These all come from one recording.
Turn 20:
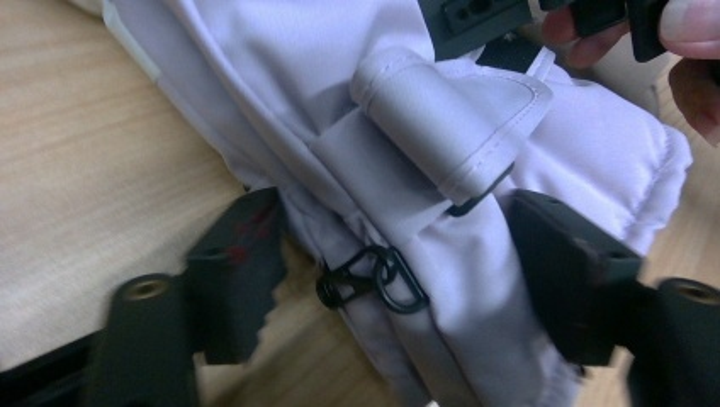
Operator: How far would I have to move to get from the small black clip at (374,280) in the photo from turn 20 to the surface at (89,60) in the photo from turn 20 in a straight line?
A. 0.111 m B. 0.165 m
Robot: A
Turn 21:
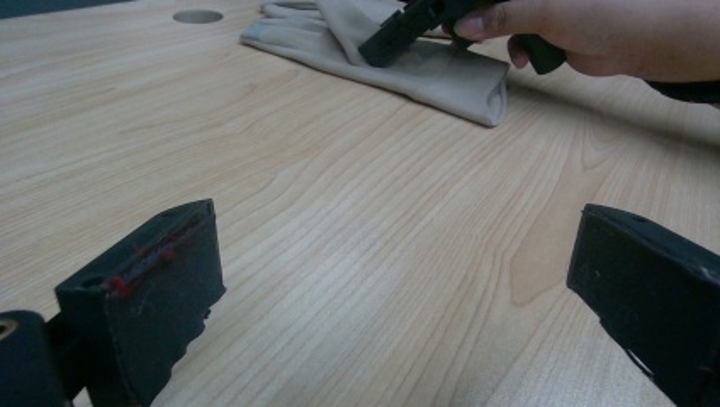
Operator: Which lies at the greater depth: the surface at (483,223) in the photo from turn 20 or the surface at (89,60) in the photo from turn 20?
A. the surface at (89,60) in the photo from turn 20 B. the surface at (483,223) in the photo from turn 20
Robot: A
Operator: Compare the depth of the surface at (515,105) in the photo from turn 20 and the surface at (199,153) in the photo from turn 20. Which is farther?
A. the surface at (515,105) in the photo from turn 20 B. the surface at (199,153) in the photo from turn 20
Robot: B
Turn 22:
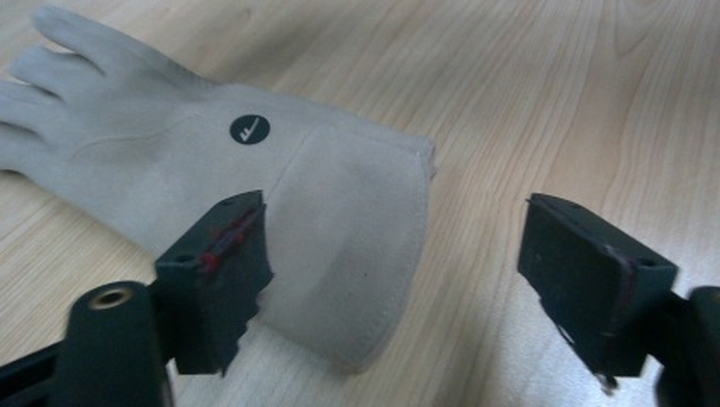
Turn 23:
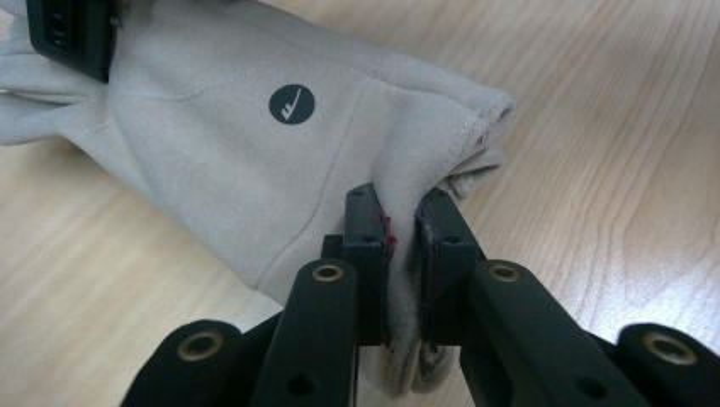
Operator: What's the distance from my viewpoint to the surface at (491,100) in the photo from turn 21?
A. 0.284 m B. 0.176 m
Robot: A
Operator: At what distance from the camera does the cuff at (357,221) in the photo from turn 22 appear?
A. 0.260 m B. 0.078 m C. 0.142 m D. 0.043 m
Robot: C
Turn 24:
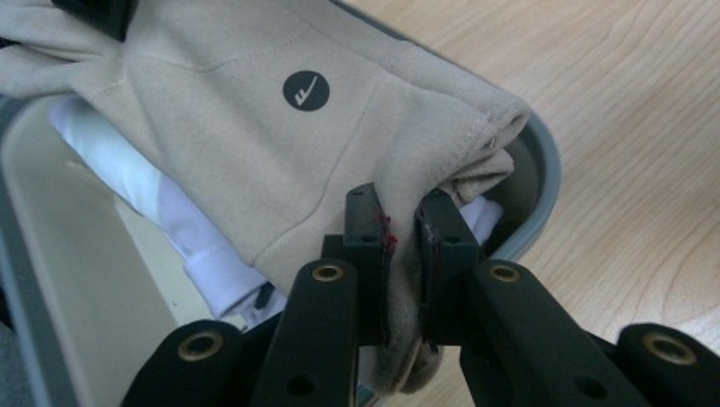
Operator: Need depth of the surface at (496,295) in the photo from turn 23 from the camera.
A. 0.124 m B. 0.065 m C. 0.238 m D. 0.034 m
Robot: B
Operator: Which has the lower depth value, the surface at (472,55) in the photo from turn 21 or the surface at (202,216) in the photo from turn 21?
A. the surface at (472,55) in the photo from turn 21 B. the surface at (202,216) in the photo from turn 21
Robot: B
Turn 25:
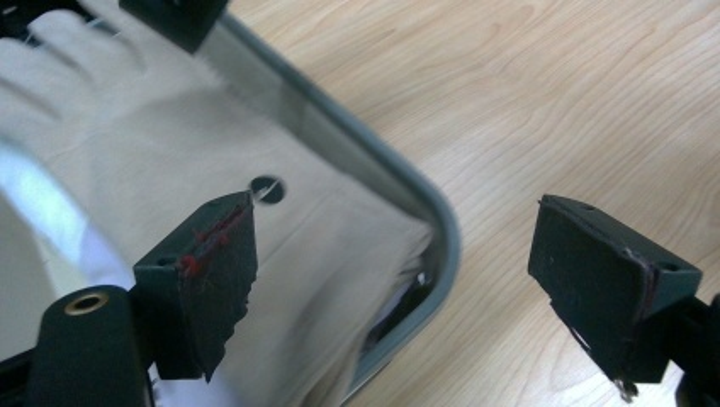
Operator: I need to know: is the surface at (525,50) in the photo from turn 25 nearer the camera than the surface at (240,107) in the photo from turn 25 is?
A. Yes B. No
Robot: B
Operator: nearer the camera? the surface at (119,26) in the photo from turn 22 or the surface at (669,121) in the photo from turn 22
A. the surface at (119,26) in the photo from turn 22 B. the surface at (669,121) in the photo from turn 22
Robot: B
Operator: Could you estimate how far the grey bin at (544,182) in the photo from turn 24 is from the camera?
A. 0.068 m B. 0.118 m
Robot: B
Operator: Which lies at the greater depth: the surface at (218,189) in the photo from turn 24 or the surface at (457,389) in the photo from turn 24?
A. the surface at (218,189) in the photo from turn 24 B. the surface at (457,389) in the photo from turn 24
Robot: B
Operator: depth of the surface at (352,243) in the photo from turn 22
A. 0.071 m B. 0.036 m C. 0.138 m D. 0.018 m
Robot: C
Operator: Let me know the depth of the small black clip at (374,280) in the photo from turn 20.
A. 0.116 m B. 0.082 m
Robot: B
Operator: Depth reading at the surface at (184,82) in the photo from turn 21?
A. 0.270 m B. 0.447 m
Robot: A
